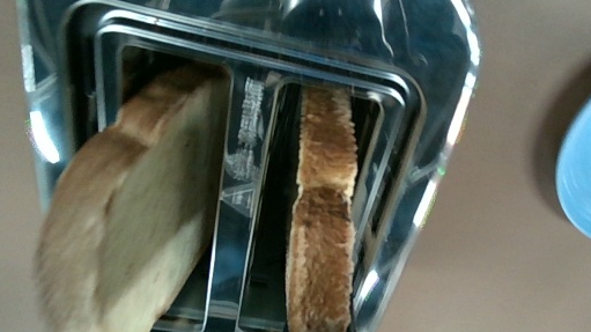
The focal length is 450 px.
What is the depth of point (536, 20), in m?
0.319
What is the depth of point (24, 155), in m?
0.374
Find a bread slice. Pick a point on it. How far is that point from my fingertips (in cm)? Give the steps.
Where the fingertips would meet: at (324, 322), depth ≈ 16.4 cm
Bread slice: at (320, 241), depth ≈ 12.8 cm
Ahead = object depth − fingertip depth = 12.8 − 16.4 = -3.6 cm
Right of the fingertips ≈ 0.1 cm
Down from the fingertips ≈ -3.7 cm
Total distance = √(ahead² + right² + down²) = √((-3.6)² + 0.1² + (-3.7)²) = 5.2 cm
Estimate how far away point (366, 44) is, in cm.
14.1
